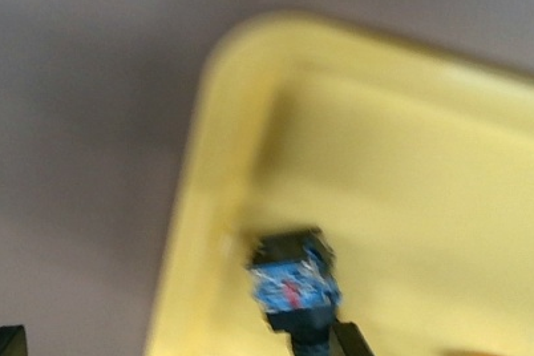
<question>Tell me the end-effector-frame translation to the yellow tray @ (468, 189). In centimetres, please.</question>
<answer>right 12.6 centimetres, up 3.2 centimetres and forward 6.9 centimetres</answer>
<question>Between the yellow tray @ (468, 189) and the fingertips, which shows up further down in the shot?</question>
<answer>the fingertips</answer>
